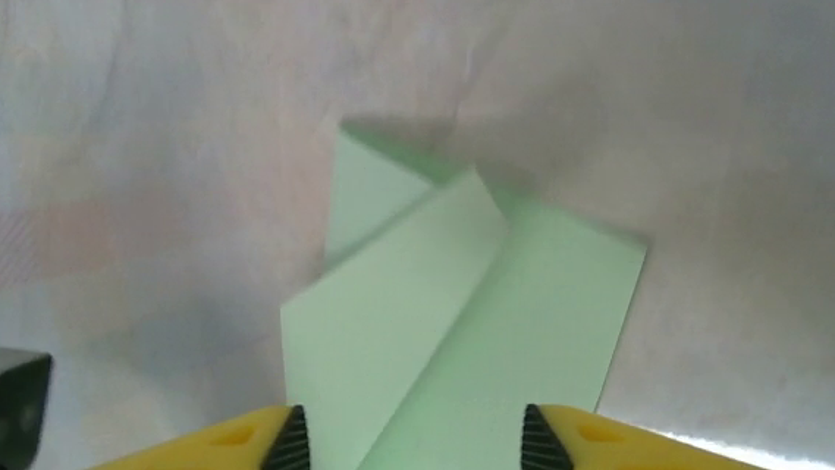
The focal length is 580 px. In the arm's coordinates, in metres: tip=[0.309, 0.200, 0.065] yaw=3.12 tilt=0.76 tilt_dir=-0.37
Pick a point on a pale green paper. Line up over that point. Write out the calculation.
Pale green paper: at (361, 332)
Spot straight below the gripper: (575, 326)
Error right in the image: about -0.070 m
Error up in the image: about -0.020 m
Image right, in the arm's axes = (cos(yaw), sin(yaw)) = (cos(3.12), sin(3.12)) = (-1.000, 0.022)
Image up, in the arm's axes = (-sin(yaw), cos(yaw)) = (-0.022, -1.000)
Move = error right * image right + error up * image up = -0.070 * (-1.000, 0.022) + (-0.020) * (-0.022, -1.000) = (0.070, 0.018) m
Target = tip + move = (0.309, 0.200) + (0.070, 0.018) = (0.379, 0.218) m
Length of the move = sqrt(0.070^2 + 0.018^2) = 0.072 m
Lined up already (within 0.02 m)? 0.072 >= 0.02, so no
